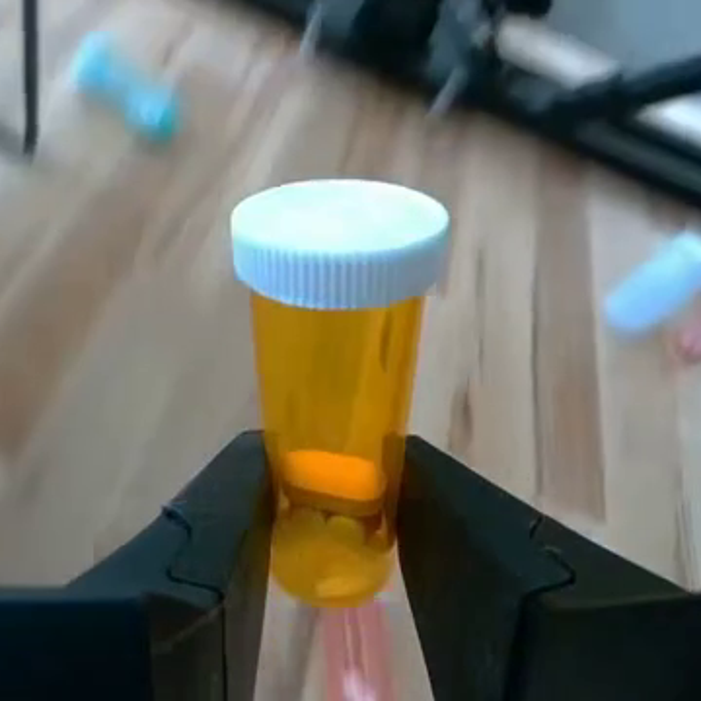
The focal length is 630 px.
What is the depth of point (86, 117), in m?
0.355
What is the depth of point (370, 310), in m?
0.076
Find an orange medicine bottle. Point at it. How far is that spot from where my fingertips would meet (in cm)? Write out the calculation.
Where the fingertips would meet: pixel (342, 466), depth ≈ 11.0 cm
Orange medicine bottle: pixel (339, 240), depth ≈ 7.4 cm
Ahead = object depth − fingertip depth = 7.4 − 11.0 = -3.6 cm
Right of the fingertips ≈ -0.4 cm
Down from the fingertips ≈ -3.3 cm
Distance = √(ahead² + right² + down²) = √((-3.6)² + (-0.4)² + (-3.3)²) = 4.9 cm
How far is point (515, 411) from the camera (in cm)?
32.7
